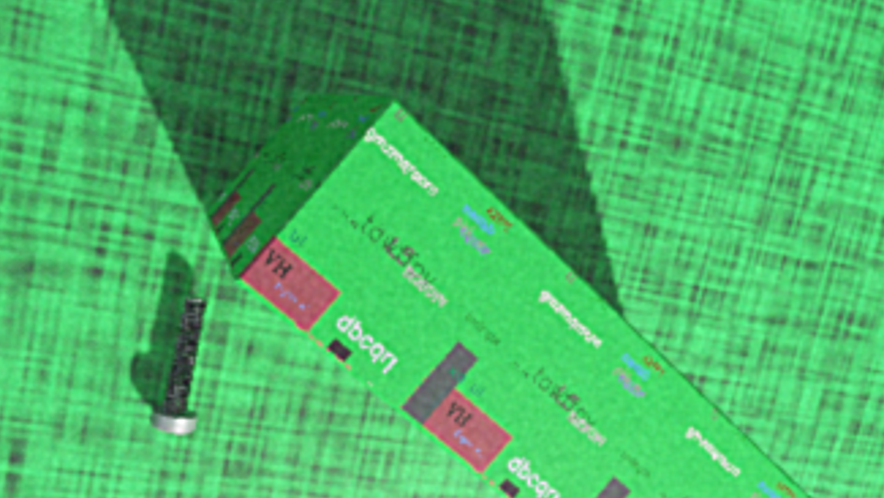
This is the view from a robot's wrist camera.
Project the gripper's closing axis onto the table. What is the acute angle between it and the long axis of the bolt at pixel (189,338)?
About 77 degrees.
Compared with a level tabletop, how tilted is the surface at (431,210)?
About 0 degrees.
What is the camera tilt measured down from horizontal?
About 72 degrees.
